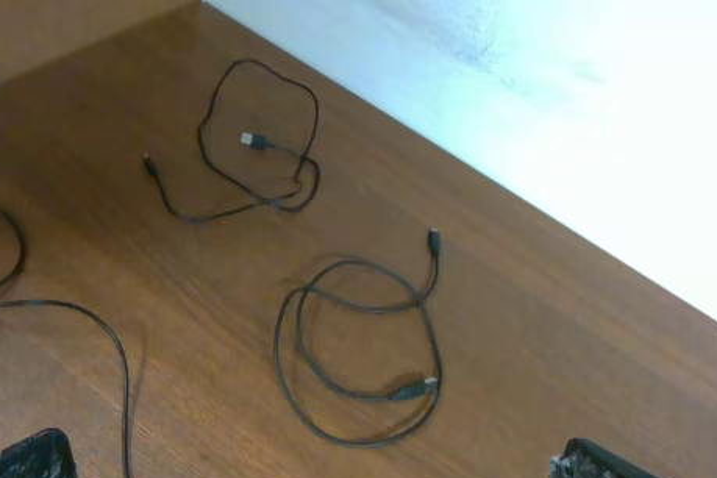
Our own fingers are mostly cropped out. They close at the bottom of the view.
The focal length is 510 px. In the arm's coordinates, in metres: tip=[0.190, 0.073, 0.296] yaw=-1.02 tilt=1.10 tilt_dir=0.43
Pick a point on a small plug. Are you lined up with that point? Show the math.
Small plug: pixel (424, 385)
Spot straight below the gripper: below the picture
Gap right in the picture ≈ 0.170 m
Gap up in the picture ≈ 0.170 m
Picture right, in the arm's axes = (cos(yaw), sin(yaw)) = (cos(-1.02), sin(-1.02)) = (0.523, -0.852)
Picture up, in the arm's axes = (-sin(yaw), cos(yaw)) = (0.852, 0.523)
Move = gap right × picture right + gap up × picture up = 0.170 × (0.523, -0.852) + 0.170 × (0.852, 0.523) = (0.234, -0.056) m
New position = tip + move = (0.190, 0.073) + (0.234, -0.056) = (0.424, 0.017) m
Length of the move = √(0.234² + (-0.056)²) = 0.241 m
Lined up (within 0.02 m)? 0.241 ≥ 0.02, so no
